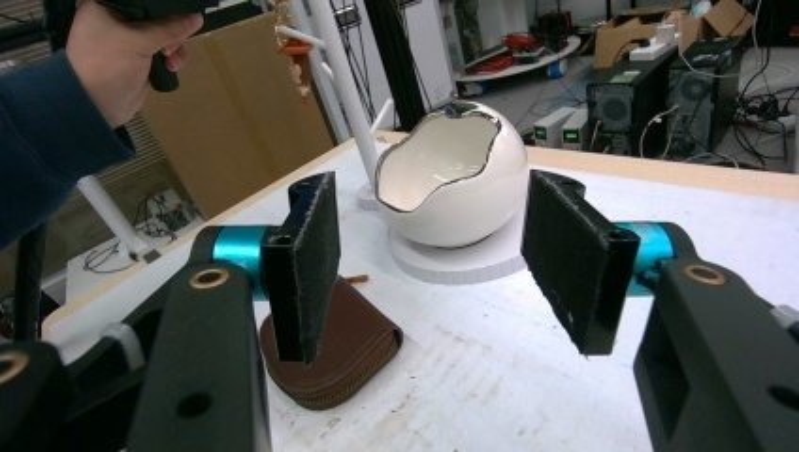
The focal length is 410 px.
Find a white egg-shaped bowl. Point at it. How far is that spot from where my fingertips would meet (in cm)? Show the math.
Where the fingertips would meet: at (431, 256), depth ≈ 11.2 cm
White egg-shaped bowl: at (477, 194), depth ≈ 30.6 cm
Forward = object depth - fingertip depth = 30.6 - 11.2 = 19.4 cm
Right of the fingertips ≈ 5.0 cm
Down from the fingertips ≈ -3.2 cm
Distance = √(forward² + right² + down²) = √(19.4² + 5.0² + (-3.2)²) = 20.3 cm
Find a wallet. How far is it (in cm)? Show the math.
Pixel: (362, 336)
Edges: (280, 387), (366, 300)
Apparent size = √((366 - 280)² + (387 - 300)²) = 122 px
Physical size ≈ 8.5 cm
Distance from the camera = focal length · physical size / apparent size = 410 · 8.5 / 122 = 28.6 cm
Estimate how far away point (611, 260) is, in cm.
7.9
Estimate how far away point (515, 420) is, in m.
0.23
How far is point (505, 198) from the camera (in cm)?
32.3
